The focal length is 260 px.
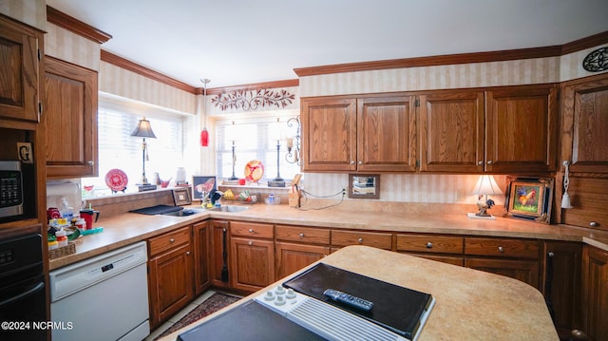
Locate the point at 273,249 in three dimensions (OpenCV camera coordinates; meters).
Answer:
(-0.30, 0.77, 2.57)

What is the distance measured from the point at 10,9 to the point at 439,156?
2993mm

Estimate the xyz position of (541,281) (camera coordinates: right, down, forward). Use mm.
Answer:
(1837, 861, 2049)

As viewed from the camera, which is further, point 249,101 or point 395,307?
point 249,101

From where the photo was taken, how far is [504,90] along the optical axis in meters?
2.34

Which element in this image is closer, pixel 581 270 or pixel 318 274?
pixel 318 274

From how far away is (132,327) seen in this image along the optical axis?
6.25 feet

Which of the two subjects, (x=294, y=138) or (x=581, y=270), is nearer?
(x=581, y=270)

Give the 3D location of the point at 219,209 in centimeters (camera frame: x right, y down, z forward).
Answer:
(-99, 46, 312)

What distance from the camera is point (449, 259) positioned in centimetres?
218

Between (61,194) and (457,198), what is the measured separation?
3471mm

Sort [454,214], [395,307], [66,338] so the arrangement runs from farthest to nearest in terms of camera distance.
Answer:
[454,214] → [66,338] → [395,307]

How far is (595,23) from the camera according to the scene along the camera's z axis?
1.88 m

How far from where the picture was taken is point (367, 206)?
2885 mm

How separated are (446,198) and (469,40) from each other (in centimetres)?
145

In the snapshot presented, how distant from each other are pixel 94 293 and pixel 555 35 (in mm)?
3780

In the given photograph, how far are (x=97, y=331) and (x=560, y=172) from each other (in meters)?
3.70

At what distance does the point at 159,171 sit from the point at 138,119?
2.15 ft

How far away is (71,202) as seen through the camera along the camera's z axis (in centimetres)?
211

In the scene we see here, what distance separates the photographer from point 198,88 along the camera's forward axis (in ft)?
11.5

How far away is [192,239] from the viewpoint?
2.55m

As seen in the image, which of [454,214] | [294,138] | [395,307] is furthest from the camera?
[294,138]

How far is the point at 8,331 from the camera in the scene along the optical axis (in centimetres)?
121
